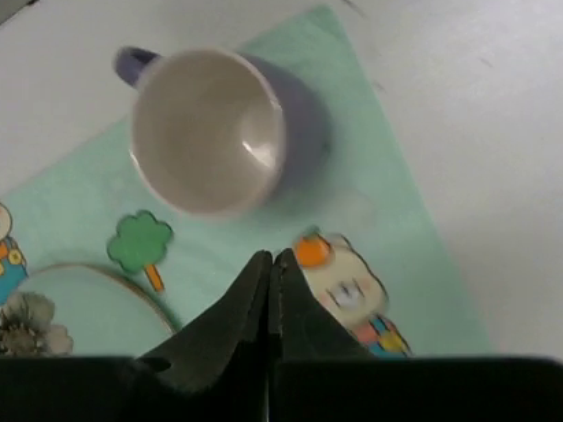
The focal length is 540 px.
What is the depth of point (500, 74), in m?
0.301
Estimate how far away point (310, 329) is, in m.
0.090
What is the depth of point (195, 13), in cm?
36.6
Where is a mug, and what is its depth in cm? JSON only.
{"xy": [229, 132], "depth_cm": 35.4}
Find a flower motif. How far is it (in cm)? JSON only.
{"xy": [25, 332], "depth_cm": 44.3}
